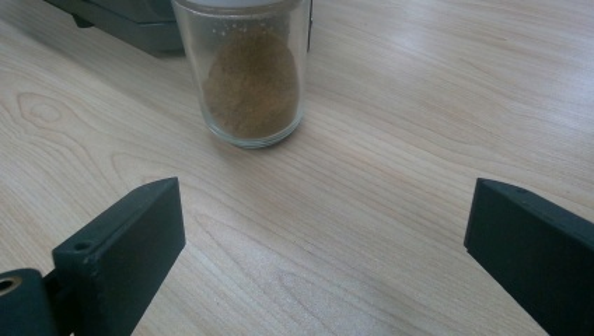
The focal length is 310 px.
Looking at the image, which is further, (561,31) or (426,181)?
(561,31)

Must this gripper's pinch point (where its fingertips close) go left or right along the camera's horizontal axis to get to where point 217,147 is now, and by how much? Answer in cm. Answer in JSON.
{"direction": "left", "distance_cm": 4.0}

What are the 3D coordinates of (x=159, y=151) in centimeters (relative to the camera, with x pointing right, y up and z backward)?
(-5.4, 0.6, -11.9)

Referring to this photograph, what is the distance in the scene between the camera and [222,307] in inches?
3.28

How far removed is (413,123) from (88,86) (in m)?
0.152

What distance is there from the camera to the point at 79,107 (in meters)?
0.134

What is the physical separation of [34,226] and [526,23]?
11.46 inches

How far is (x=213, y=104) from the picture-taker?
10.6cm

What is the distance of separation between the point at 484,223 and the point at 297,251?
51mm

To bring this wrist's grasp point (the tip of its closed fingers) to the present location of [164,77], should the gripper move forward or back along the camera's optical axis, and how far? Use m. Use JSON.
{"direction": "forward", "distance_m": 0.039}

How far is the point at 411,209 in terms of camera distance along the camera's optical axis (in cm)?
10.5

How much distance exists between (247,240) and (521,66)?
0.587ft

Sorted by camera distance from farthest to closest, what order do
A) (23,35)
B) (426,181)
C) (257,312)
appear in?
(23,35)
(426,181)
(257,312)

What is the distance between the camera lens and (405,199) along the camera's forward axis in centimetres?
10.7

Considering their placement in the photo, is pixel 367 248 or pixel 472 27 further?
pixel 472 27

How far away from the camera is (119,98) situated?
0.139 m

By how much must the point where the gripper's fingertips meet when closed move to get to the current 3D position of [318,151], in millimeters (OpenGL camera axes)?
(0, 13, -7)

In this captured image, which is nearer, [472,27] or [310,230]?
[310,230]

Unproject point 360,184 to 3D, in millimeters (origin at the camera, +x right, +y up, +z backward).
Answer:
(23, -6, -110)

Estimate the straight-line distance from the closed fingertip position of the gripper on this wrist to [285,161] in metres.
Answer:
0.016

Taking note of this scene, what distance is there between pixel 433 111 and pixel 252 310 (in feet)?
0.374

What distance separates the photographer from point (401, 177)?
113 millimetres

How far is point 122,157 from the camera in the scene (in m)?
0.118

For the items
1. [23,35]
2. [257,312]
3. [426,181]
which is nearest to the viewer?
[257,312]

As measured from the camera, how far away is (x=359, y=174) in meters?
0.113

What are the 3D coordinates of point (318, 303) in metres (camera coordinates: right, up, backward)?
(0.006, -0.037, -0.084)

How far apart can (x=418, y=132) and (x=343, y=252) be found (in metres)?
0.066
